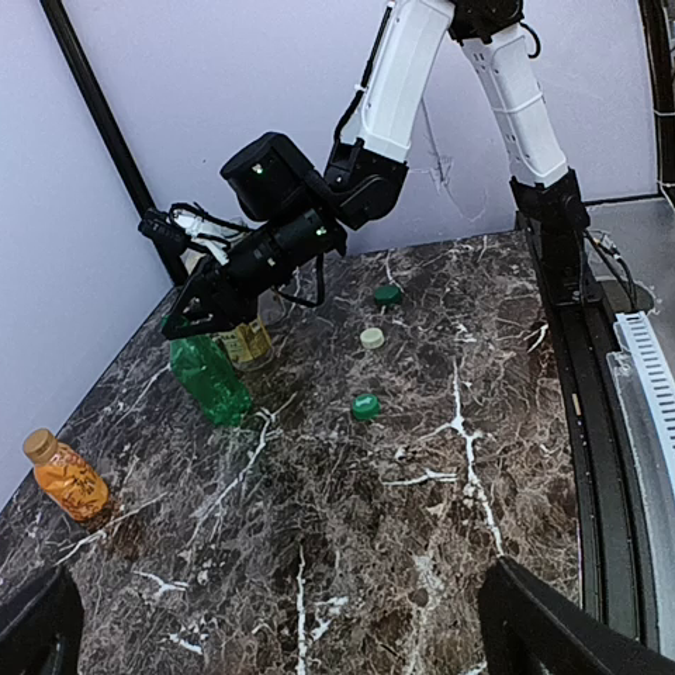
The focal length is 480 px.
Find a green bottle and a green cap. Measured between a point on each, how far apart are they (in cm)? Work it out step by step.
Green bottle: at (200, 364), depth ≈ 53.2 cm
Green cap: at (364, 408), depth ≈ 50.9 cm
Offset in the image plane ≈ 18.5 cm
Depth offset = 53.2 − 50.9 = 2.3 cm
Straight-line distance = √(offset in the image plane² + depth offset²) = √(18.5² + 2.3²) = 18.6 cm
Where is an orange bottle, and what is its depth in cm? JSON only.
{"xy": [62, 471], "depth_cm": 49.3}
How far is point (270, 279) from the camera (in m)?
0.465
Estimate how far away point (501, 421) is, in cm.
43.5
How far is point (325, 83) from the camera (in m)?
0.748
